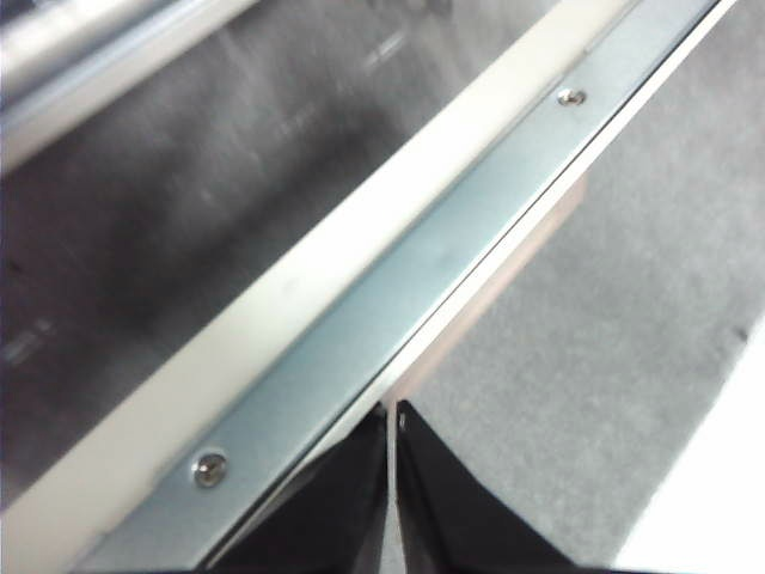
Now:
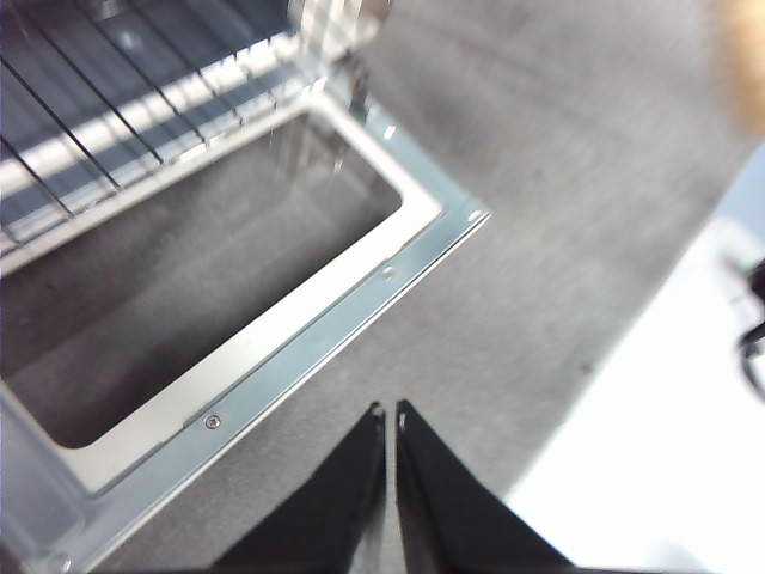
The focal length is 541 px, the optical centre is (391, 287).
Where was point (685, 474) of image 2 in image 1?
out of view
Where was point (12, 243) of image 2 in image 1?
out of view
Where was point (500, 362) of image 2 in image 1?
[633, 334]
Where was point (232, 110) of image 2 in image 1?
out of view
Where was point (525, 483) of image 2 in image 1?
[667, 494]
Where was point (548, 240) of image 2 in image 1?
[692, 154]
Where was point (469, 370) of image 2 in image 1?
[594, 347]
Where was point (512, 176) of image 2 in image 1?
hidden
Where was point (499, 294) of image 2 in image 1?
[630, 237]
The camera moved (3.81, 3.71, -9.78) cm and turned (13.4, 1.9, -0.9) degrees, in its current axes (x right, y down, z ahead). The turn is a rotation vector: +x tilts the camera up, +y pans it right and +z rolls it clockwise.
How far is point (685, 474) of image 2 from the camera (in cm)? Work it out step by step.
In image 1: out of view, so can't triangulate
Estimated depth ≈ 36.4 cm
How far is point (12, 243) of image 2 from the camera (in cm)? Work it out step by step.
In image 1: out of view, so can't triangulate
Estimated depth ≈ 28.1 cm
